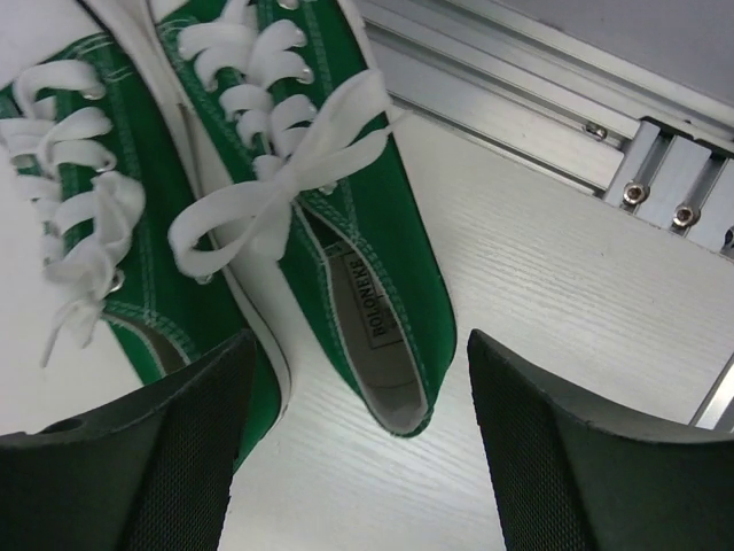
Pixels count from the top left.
gripper lateral delta to the green canvas sneaker at pixel <85, 137>: Left by 11.1cm.
jaw tips to the green canvas sneaker at pixel <85, 137> forward along the gripper's axis: 7.9cm.
the outer green sneaker at pixel <276, 77> along-axis offset from the jaw tips: 8.9cm.
sideways alignment to the outer green sneaker at pixel <276, 77>: Left by 3.1cm.
